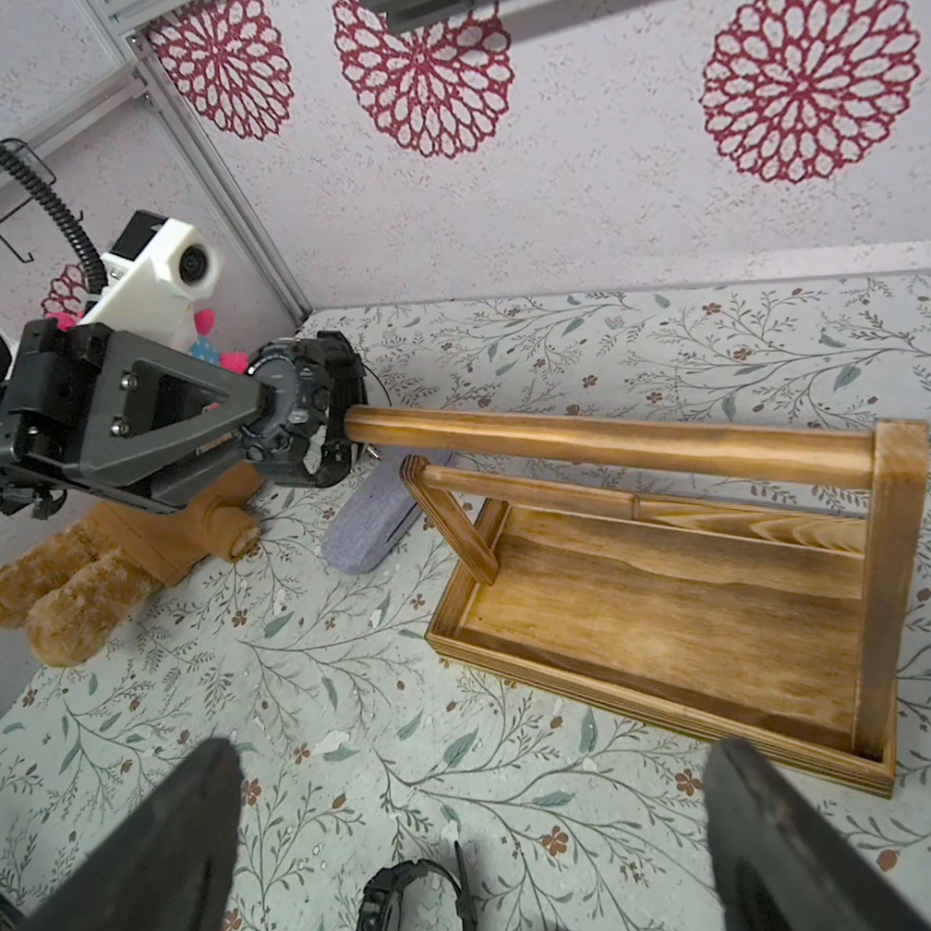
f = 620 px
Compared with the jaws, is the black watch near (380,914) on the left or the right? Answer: left
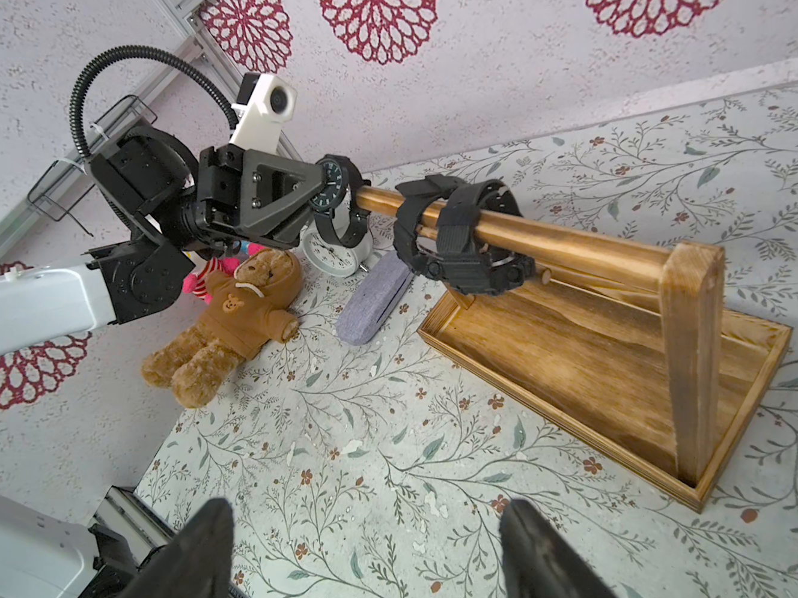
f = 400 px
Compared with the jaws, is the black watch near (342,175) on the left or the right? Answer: left
